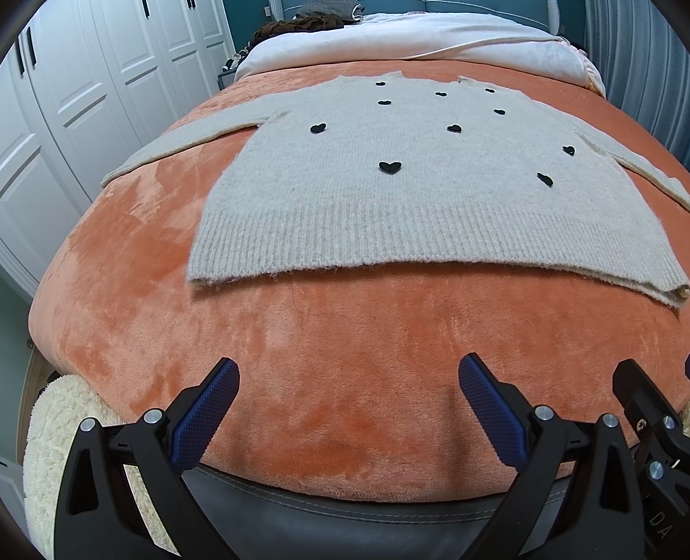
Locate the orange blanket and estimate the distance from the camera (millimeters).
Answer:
[330,344], 150 millimeters

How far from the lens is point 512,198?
7.81 inches

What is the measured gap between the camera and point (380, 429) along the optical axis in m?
0.120

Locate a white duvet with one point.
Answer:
[415, 42]

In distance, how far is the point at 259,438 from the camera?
0.402 feet

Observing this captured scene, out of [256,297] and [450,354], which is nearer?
[450,354]

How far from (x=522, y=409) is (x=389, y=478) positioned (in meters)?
0.075

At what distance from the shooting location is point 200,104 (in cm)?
129.0

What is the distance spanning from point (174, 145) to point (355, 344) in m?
0.489

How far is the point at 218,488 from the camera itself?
110 millimetres

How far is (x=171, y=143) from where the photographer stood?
0.401 metres

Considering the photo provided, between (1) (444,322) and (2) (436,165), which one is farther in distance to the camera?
(2) (436,165)

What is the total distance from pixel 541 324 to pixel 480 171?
0.520 feet

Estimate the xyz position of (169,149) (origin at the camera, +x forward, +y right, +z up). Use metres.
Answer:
(0.380, -0.320, 0.236)

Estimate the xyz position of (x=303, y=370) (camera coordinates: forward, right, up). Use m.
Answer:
(0.143, -0.023, -0.049)

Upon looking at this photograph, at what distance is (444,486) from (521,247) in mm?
162

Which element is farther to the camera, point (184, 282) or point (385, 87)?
point (385, 87)

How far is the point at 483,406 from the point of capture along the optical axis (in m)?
0.086

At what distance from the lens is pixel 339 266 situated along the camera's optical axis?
0.575 feet
